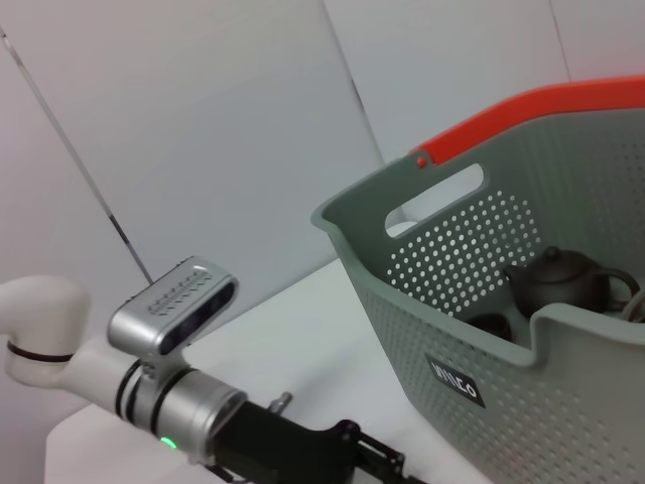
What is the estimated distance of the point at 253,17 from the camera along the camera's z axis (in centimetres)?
82.2

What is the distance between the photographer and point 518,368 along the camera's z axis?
0.302 m

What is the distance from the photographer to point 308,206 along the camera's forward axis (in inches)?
36.03

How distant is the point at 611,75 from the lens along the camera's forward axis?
0.520 m

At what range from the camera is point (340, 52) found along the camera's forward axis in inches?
34.51

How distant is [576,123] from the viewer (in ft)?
1.754

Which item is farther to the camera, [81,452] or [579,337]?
[81,452]

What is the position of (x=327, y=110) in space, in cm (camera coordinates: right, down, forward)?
(-0.3, -19.5, 89.0)

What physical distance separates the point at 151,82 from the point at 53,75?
11.5 centimetres

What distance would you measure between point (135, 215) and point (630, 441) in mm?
702

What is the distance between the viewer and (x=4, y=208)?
30.48 inches

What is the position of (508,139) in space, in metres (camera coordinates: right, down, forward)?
(0.167, -0.097, 0.572)

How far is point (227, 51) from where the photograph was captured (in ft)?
2.694

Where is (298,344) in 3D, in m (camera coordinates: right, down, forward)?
(-0.037, 0.124, 0.753)

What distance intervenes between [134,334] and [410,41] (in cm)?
50.4

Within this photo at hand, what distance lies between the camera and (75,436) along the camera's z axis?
2.602 feet

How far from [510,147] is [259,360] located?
1.298 ft

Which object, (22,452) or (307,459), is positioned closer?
(307,459)

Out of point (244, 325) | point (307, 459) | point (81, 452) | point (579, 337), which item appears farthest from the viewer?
point (244, 325)

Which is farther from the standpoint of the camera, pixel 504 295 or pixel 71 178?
pixel 71 178

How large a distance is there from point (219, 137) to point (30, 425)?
47.0cm

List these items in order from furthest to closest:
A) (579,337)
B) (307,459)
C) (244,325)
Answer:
(244,325) → (307,459) → (579,337)

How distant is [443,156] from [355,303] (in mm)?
289
